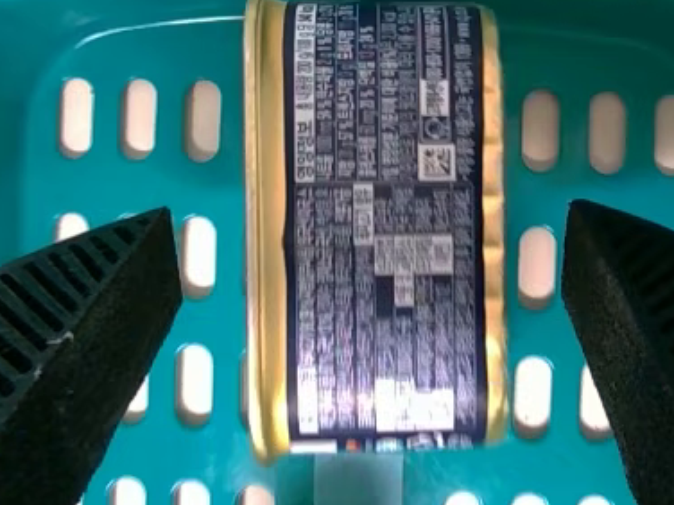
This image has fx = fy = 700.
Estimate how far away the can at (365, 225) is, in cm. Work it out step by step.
Physical size ≈ 5.6 cm
Opposite edges: (247, 226), (503, 224)
Size in pixels = sqrt((503 - 247)^2 + (226 - 224)^2) = 256 px
Depth = focal length * physical size / size in pixels = 700 * 5.6 / 256 = 15.3 cm
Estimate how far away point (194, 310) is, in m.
0.196
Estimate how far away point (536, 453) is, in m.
0.196
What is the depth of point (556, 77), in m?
0.198
